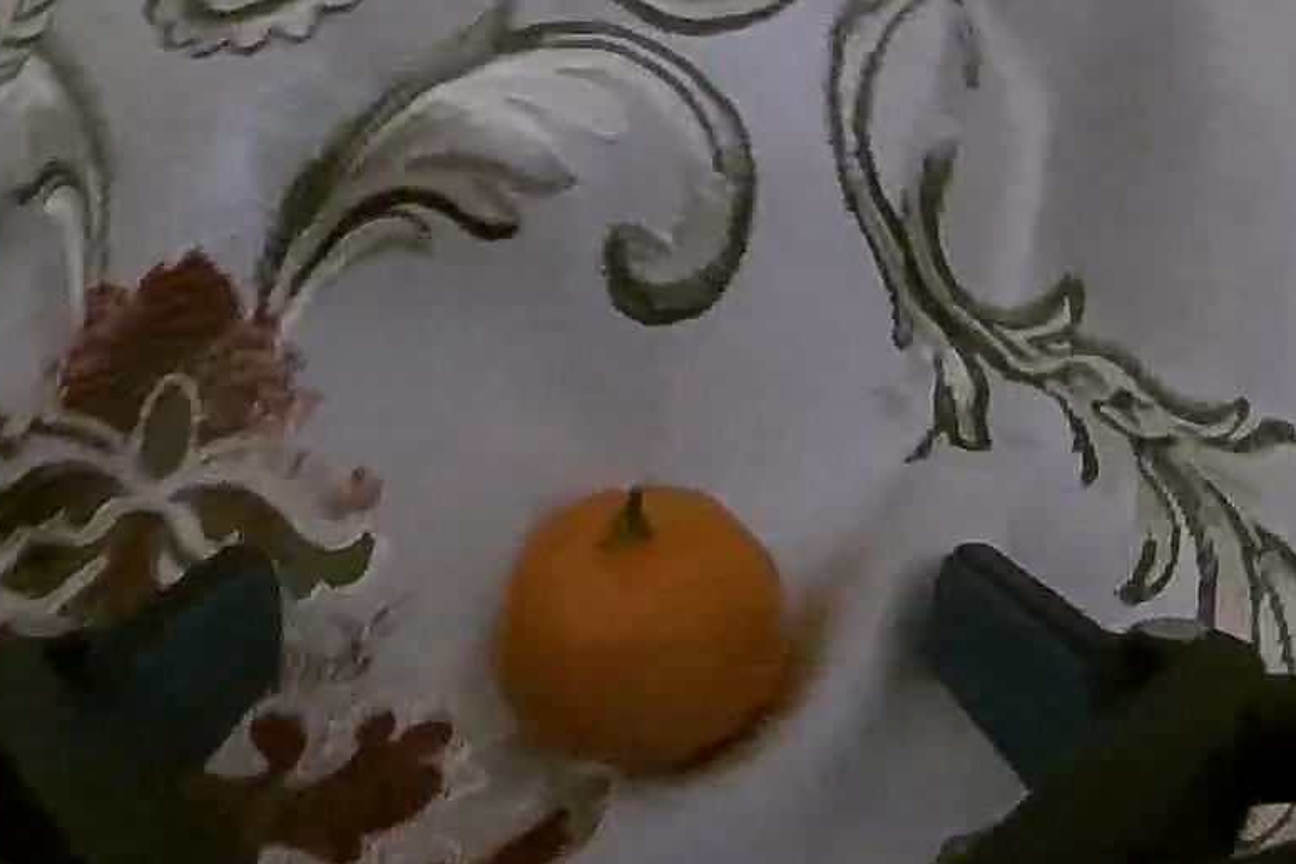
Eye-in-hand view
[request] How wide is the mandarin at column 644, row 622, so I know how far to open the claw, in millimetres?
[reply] 39 millimeters
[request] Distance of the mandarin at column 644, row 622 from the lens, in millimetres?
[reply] 143 millimeters
